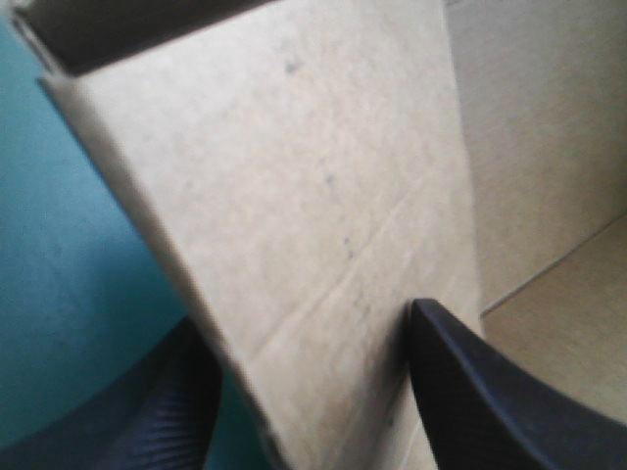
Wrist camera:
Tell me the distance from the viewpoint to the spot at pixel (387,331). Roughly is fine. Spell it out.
Twelve centimetres
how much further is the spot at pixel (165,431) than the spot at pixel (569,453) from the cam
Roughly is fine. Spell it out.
Two centimetres
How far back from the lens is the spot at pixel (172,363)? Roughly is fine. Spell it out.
Nine centimetres
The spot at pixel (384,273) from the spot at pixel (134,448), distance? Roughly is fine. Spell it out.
Seven centimetres
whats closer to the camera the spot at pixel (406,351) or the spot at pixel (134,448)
The spot at pixel (134,448)
